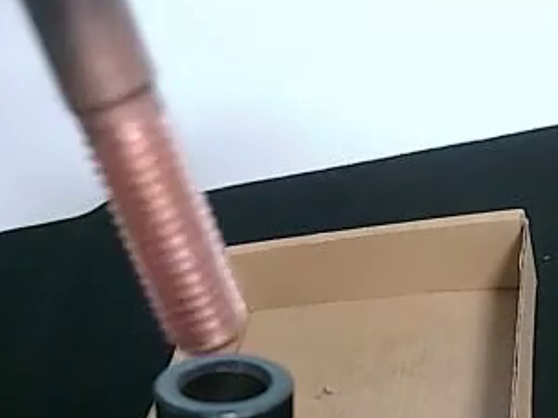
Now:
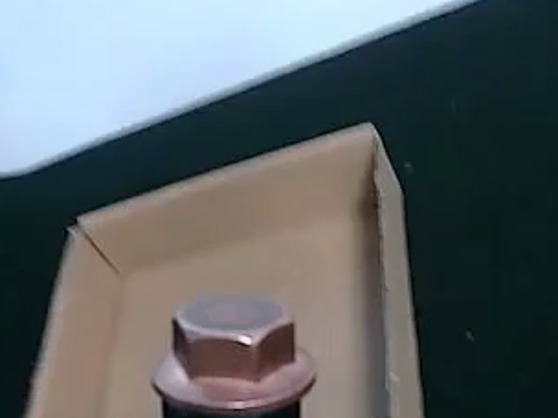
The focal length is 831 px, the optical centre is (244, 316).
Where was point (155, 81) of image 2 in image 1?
[312, 136]
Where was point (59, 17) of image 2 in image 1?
[239, 63]
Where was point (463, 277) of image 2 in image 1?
out of view
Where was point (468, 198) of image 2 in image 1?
out of view
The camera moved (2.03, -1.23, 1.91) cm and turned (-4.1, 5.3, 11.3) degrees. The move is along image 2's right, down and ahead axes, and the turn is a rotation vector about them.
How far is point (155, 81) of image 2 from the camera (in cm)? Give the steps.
In image 1: (312, 136)
Lens distortion: small
With the camera's turn undone = (312, 136) rotated by (4.1, -5.3, -11.3) degrees = (193, 71)
Parallax in x = 193 - 155 = 38 px
Pixels from centre = 193 - 244 = -51 px
Depth = (focal length * move right - pixels from centre * move ahead) / parallax = (831 * 2.03 - (-51) * 1.91) / 38 = (1686.93 - (-97.41)) / 38 = 1784.34 / 38 = 47.0 cm
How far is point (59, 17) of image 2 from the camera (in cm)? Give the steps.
In image 1: (239, 63)
Lens distortion: small
With the camera's turn undone = (239, 63) rotated by (4.1, -5.3, -11.3) degrees = (104, 8)
Parallax in x = 104 - 59 = 45 px
Pixels from centre = 104 - 244 = -140 px
Depth = (focal length * move right - pixels from centre * move ahead) / parallax = (831 * 2.03 - (-140) * 1.91) / 45 = (1686.93 - (-267.4)) / 45 = 1954.33 / 45 = 43.4 cm
